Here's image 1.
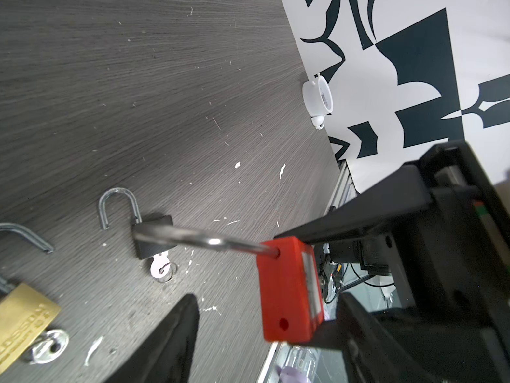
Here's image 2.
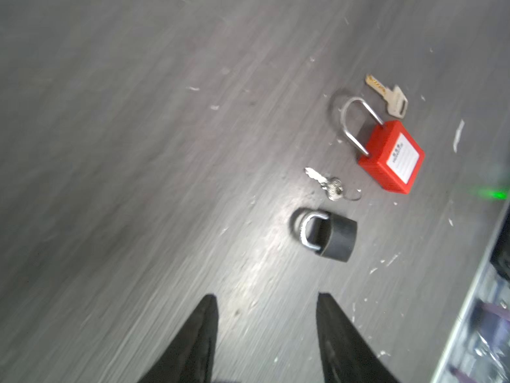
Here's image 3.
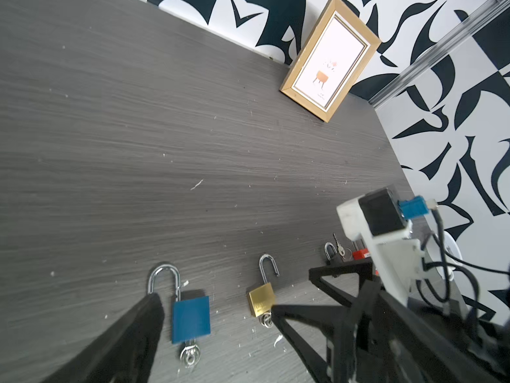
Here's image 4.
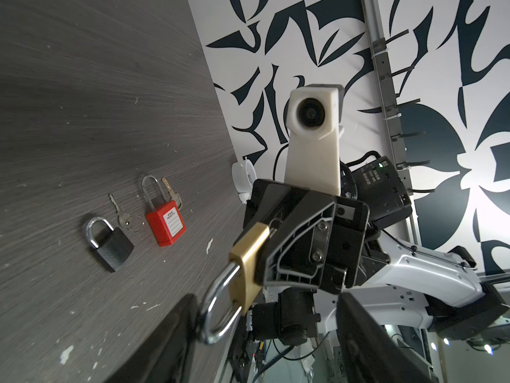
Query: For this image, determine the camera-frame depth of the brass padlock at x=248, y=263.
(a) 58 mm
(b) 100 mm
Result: (b) 100 mm
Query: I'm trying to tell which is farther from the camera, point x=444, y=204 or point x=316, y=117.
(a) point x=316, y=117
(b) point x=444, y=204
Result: (b) point x=444, y=204
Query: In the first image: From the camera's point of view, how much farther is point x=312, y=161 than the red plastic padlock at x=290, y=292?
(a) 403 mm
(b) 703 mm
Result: (a) 403 mm
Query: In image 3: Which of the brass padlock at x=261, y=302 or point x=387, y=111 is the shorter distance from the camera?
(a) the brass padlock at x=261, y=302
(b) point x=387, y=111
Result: (a) the brass padlock at x=261, y=302
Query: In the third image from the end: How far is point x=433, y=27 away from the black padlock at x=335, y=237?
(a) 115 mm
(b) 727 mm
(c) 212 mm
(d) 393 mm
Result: (c) 212 mm
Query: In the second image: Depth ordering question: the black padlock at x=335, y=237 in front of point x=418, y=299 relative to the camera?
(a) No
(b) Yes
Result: (b) Yes
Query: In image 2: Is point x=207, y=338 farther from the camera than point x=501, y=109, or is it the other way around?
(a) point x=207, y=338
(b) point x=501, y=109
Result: (b) point x=501, y=109
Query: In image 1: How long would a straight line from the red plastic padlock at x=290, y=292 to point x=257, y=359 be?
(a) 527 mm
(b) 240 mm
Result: (b) 240 mm
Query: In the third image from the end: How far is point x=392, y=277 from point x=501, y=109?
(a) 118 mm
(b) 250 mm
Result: (b) 250 mm
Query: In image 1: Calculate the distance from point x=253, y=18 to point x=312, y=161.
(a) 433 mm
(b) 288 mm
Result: (b) 288 mm
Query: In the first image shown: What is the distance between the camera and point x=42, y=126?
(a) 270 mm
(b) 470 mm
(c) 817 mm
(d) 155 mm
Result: (d) 155 mm
